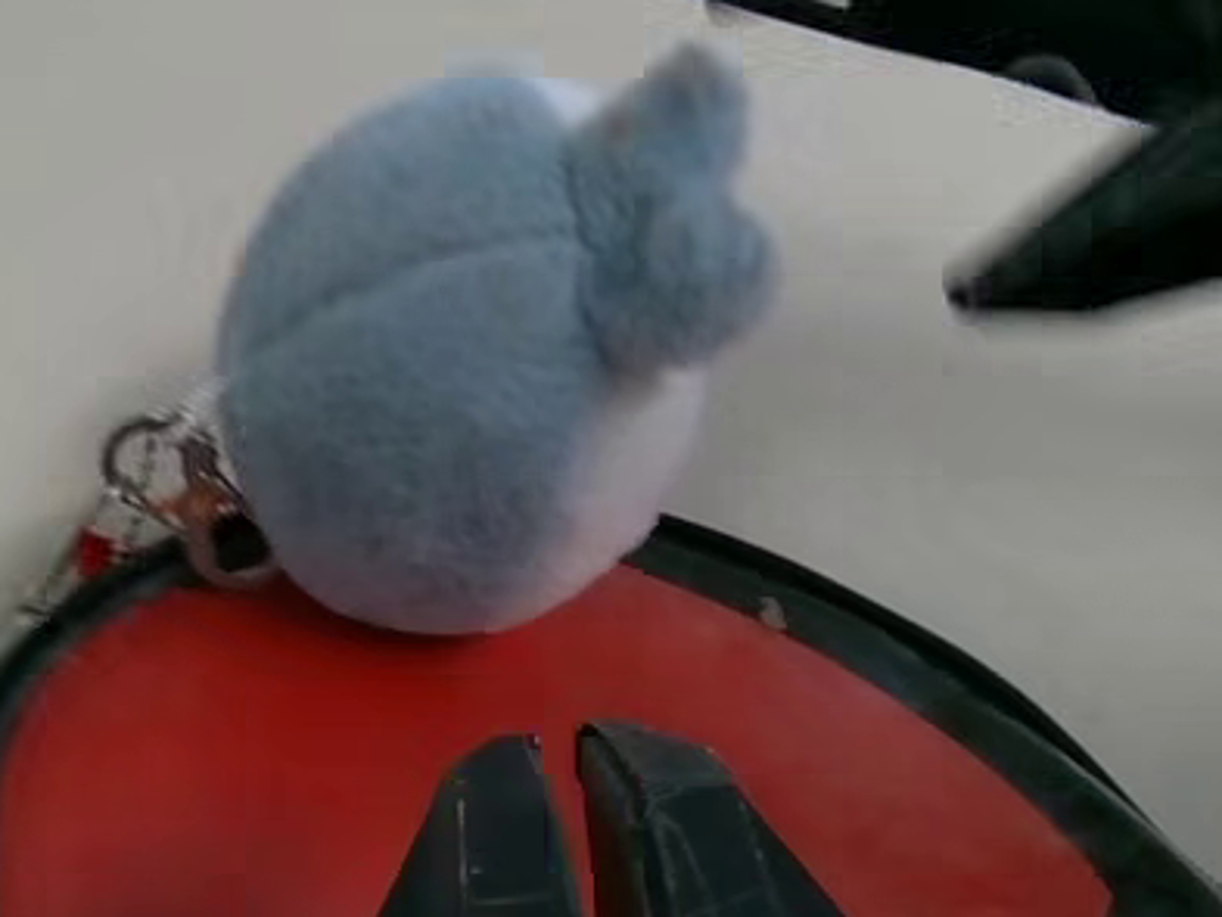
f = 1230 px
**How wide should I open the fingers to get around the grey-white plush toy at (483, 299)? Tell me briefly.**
Maybe 74 millimetres.

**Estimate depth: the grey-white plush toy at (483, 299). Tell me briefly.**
Looks like 156 millimetres.

